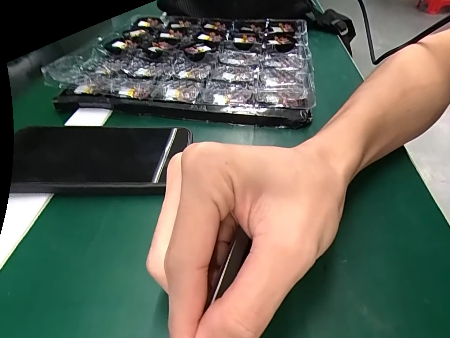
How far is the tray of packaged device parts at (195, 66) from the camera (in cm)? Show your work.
Edges: (42, 69), (314, 78)
Real span ~ 37.2 cm
Span in pixels = sqrt((314 - 42)**2 + (78 - 69)**2) = 272 px
Focal length ~ 280 px
Depth = focal length * real span / span in pixels = 280 * 37.2 / 272 = 38.3 cm
